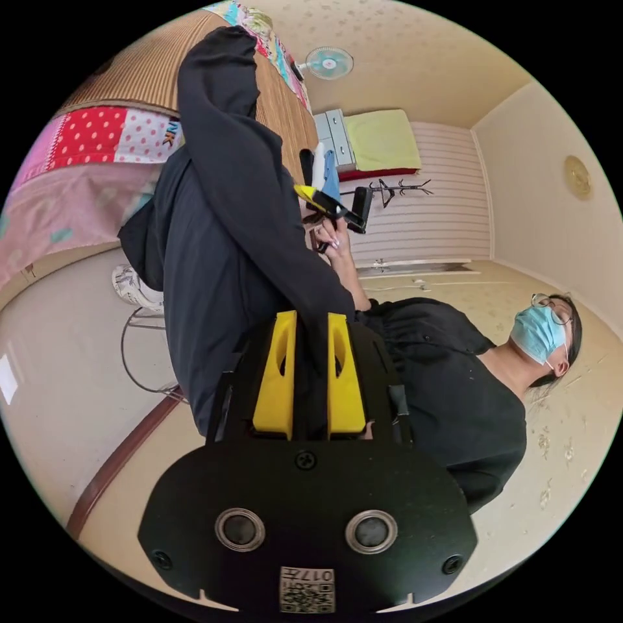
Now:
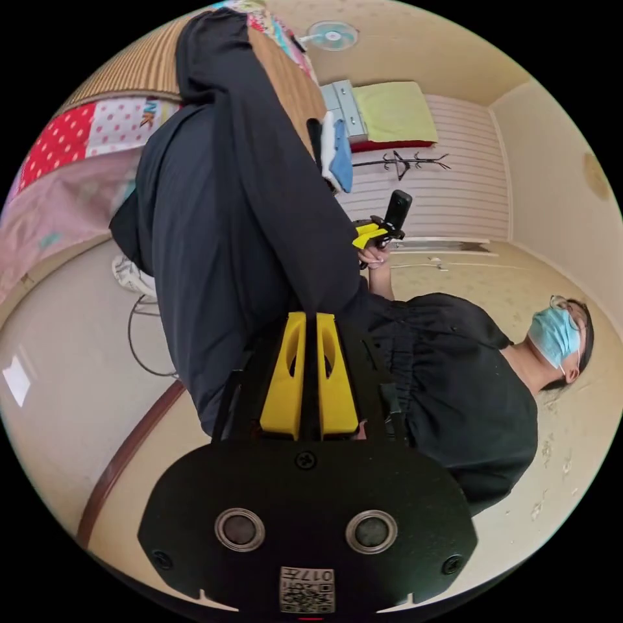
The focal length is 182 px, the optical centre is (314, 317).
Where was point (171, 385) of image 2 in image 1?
[161, 401]
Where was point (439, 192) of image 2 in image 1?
[422, 217]
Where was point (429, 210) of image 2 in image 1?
[413, 235]
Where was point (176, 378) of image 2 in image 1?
[167, 393]
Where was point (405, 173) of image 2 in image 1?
[390, 200]
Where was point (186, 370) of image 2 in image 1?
[187, 373]
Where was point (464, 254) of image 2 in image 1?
[447, 274]
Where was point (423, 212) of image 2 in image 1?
[407, 237]
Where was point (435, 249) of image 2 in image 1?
[419, 271]
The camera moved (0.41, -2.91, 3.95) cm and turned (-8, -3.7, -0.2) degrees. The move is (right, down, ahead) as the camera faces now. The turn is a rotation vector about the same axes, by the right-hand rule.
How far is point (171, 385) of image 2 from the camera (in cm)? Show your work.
Match in image 1: (161, 401)
Lens distortion: too large to triangulate
Estimated depth ≈ 76.2 cm
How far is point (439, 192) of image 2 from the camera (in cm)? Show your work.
Match in image 1: (422, 217)
Lens distortion: too large to triangulate
Estimated depth ≈ 186.9 cm
